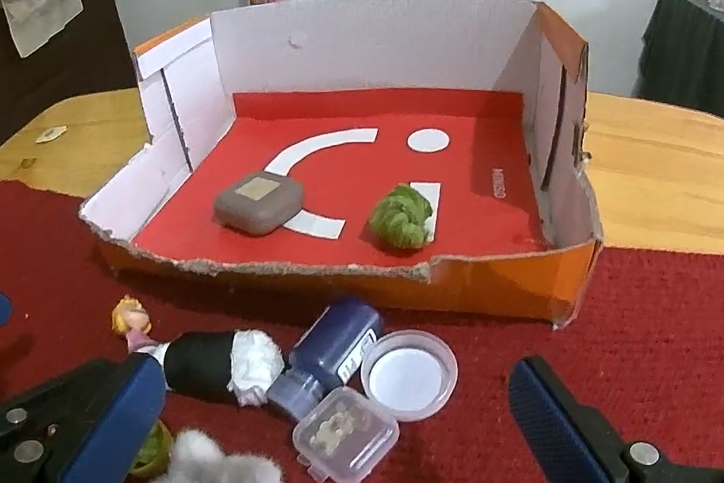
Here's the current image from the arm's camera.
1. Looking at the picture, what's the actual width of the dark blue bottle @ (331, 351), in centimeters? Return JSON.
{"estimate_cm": 2.6}
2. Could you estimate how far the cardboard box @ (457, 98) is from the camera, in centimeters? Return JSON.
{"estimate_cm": 33.3}
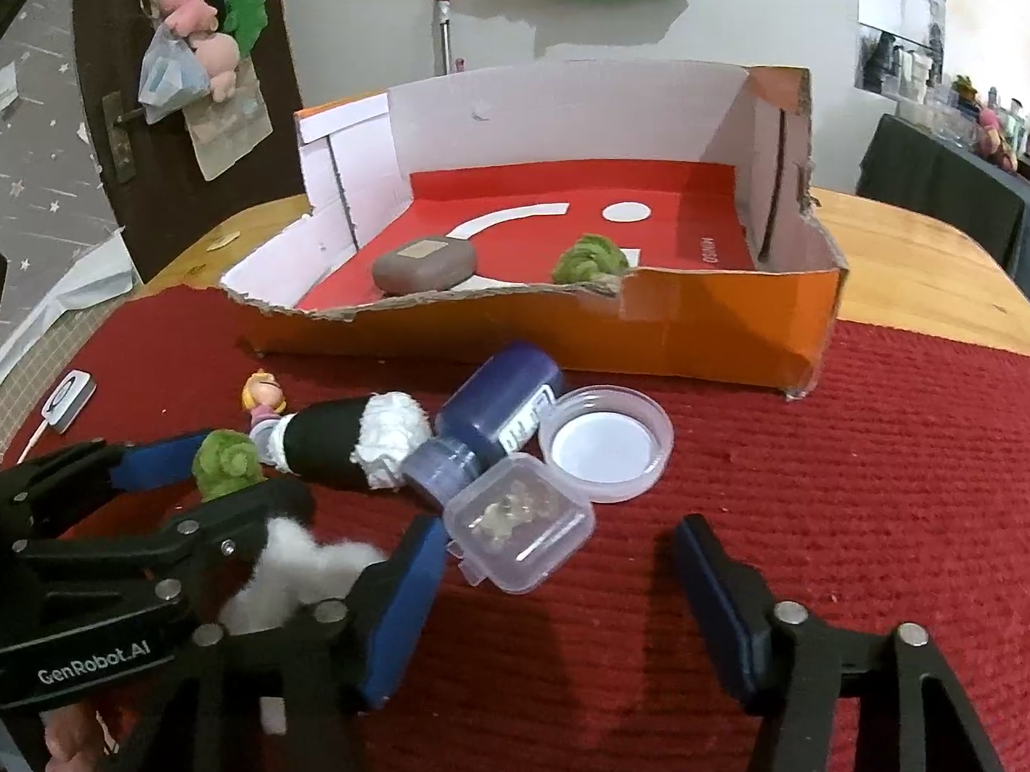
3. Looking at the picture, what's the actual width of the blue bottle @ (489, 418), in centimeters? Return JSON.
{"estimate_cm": 2.5}
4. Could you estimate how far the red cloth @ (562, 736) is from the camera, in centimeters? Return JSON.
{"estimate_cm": 8.6}
